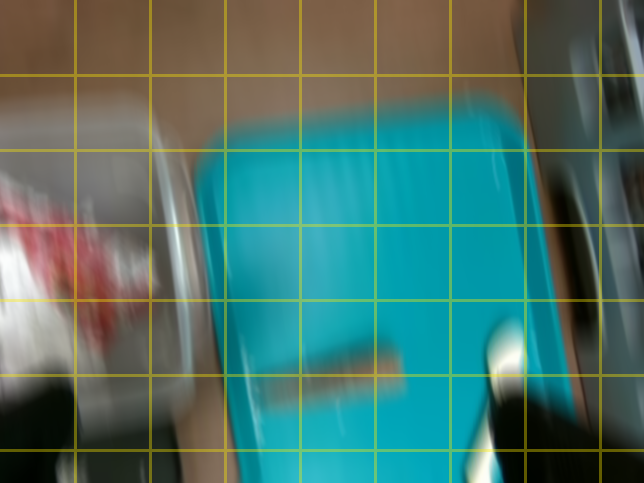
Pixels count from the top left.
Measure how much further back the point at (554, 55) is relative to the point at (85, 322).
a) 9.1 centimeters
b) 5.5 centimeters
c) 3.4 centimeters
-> a)
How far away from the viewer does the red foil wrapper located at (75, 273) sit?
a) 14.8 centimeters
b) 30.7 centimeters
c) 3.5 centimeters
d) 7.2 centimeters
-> b)
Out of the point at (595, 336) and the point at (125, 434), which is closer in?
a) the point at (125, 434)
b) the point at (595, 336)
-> a)
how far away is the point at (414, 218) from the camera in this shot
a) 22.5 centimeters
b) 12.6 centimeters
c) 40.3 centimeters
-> c)
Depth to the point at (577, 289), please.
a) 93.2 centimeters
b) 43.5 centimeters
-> b)
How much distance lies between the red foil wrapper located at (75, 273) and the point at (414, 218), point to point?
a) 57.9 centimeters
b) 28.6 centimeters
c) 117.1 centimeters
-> b)
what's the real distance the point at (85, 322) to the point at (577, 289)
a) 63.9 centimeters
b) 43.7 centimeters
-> b)
